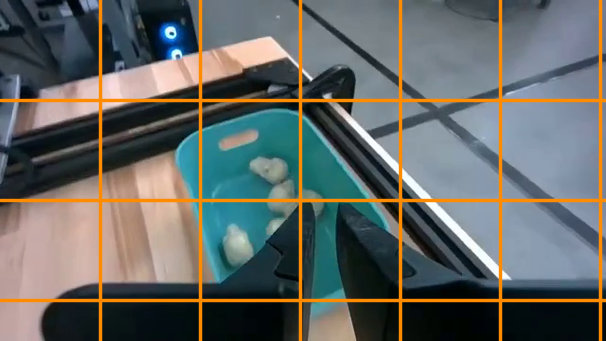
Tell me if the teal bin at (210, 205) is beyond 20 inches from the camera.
No.
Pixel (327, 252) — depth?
Around 9.0 inches.
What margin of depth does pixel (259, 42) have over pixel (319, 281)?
Around 10.0 inches.
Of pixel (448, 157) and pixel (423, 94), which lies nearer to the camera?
Pixel (448, 157).
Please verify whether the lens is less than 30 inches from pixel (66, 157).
Yes.
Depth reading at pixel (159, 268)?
Around 9.0 inches.
